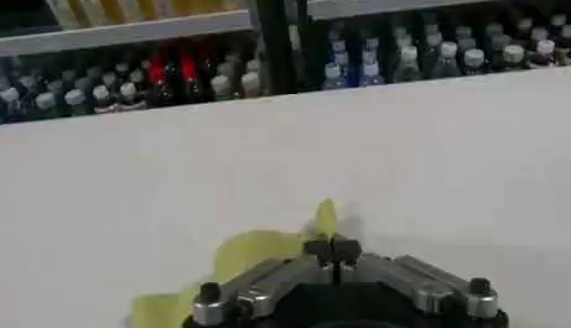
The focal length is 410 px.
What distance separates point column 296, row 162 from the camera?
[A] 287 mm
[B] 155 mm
[A] 287 mm
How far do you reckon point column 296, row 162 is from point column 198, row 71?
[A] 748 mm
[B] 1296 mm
[A] 748 mm
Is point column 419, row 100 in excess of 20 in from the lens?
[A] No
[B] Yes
[A] No
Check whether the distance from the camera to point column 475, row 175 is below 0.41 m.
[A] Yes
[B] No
[A] Yes
